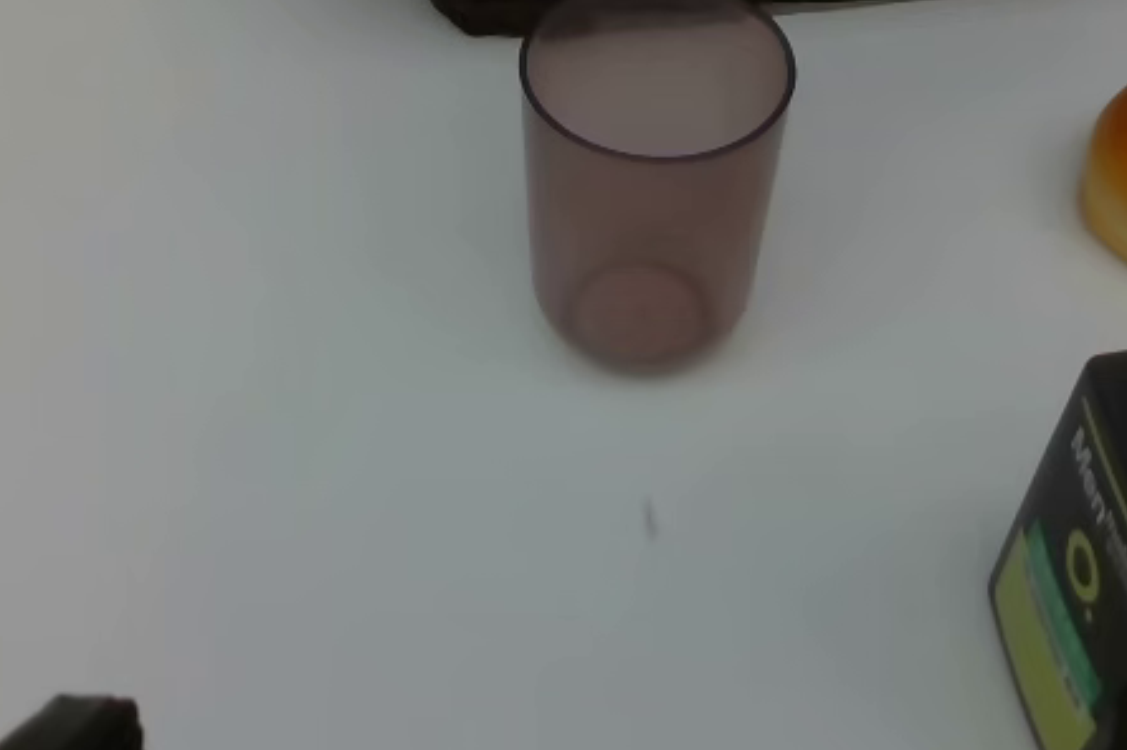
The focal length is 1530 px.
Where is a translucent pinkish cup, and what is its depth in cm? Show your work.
Location: (659, 163)
Endpoints: (528, 174), (773, 174)
Apparent span = 773 − 528 = 245 px
True span ≈ 6.1 cm
Depth = focal length × true span / apparent span = 1530 × 6.1 / 245 = 38.1 cm
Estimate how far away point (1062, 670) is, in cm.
33.8
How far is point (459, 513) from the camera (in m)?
0.402
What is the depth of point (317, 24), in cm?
52.1
